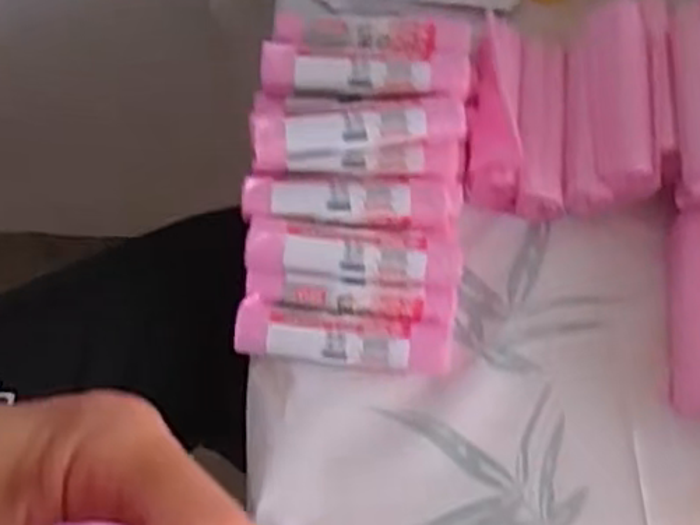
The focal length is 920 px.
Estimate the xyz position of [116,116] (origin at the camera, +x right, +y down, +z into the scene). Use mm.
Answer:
(-222, -139, 878)

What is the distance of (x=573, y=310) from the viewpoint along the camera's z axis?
0.54 metres

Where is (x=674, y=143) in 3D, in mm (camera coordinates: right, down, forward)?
(185, -68, 531)

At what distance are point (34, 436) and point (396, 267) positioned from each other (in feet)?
1.11

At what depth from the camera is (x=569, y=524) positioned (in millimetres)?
487

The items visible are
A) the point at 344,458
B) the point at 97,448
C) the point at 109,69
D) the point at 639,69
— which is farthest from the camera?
the point at 109,69

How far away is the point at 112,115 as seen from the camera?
0.88m

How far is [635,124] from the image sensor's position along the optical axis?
542 mm

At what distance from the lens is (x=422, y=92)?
20.79 inches

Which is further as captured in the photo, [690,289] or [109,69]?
[109,69]

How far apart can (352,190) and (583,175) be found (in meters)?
0.14

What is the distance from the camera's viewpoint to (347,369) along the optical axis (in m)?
0.52

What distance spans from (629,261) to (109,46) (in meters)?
0.49

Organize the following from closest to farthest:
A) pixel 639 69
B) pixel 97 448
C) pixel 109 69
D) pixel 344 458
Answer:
pixel 97 448 < pixel 344 458 < pixel 639 69 < pixel 109 69

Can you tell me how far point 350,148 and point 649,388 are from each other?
21.3 centimetres

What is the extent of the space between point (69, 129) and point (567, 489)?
24.01 inches

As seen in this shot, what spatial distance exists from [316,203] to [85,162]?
1.573 feet

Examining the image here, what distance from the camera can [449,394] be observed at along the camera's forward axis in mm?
516

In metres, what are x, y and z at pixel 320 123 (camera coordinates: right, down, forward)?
(-0.016, -0.077, 0.510)

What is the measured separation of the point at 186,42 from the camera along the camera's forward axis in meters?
0.78

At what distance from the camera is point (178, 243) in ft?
1.97

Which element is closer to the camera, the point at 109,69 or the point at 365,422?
the point at 365,422

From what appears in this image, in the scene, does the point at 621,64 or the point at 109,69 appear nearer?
the point at 621,64
